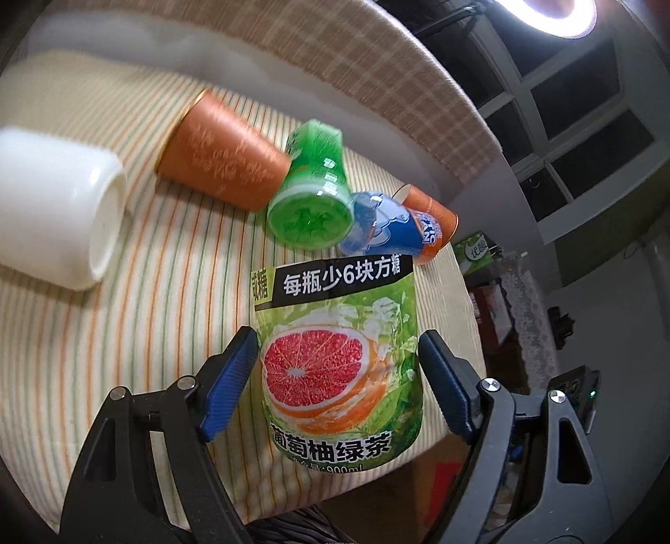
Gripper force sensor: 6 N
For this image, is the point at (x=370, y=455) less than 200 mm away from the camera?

Yes.

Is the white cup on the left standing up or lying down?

Lying on its side

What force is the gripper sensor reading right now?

6 N

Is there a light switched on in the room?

Yes, a bright ring-shaped light is on at the top right.

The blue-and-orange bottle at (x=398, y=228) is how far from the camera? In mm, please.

219 mm.

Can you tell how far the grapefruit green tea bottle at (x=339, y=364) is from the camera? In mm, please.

85 mm.

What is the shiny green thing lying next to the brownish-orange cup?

It is a green plastic bottle lying down with its base toward the camera.

